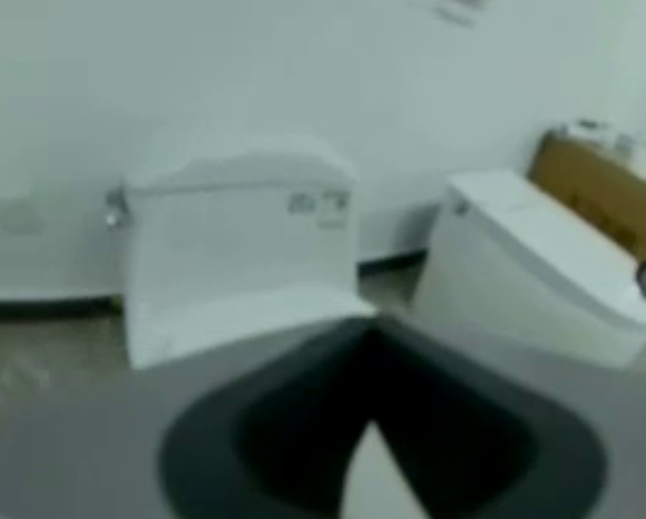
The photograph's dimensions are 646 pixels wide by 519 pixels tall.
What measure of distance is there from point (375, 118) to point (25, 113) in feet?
2.61

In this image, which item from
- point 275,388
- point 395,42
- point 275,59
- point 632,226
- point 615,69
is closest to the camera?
point 275,388

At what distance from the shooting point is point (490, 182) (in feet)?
3.45

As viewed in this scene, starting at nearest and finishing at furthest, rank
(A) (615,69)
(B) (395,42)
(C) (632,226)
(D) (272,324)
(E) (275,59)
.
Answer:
1. (D) (272,324)
2. (E) (275,59)
3. (B) (395,42)
4. (C) (632,226)
5. (A) (615,69)

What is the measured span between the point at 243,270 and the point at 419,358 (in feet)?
1.75

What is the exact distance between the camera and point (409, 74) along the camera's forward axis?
85.3 cm

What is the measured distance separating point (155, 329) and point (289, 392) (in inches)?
20.80

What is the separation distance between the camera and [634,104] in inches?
64.75

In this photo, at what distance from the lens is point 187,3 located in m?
0.55

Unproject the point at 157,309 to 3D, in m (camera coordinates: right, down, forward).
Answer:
(-0.242, 0.082, 0.551)

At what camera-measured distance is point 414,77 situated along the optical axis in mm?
865

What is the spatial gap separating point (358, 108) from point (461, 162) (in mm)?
514

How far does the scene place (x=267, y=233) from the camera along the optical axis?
0.59 metres

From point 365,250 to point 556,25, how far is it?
1.06 m

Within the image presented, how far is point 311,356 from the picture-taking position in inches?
3.72

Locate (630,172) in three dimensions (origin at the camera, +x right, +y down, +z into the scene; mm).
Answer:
(1126, -245, 1070)

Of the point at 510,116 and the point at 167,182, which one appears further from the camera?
the point at 510,116

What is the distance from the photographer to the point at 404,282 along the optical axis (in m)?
1.38

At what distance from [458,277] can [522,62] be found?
75.2cm

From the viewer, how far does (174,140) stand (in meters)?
0.50

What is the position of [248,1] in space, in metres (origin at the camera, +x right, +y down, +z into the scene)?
(-0.158, -0.481, 0.584)

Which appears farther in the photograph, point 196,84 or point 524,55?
point 524,55
